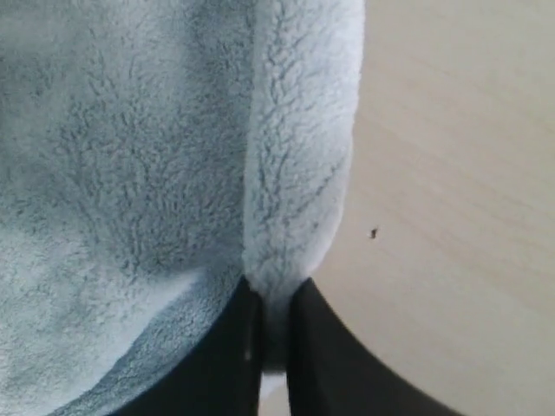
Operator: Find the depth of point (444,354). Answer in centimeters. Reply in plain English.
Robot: Maybe 11 cm.
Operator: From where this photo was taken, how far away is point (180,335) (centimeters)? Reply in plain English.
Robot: It's roughly 13 cm from the lens.
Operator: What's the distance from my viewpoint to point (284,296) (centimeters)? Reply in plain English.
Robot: Estimated at 11 cm.
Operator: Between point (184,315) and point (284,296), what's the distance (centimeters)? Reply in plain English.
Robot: Close to 4 cm.
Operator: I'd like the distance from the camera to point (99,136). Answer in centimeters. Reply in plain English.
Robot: 13 cm, roughly.
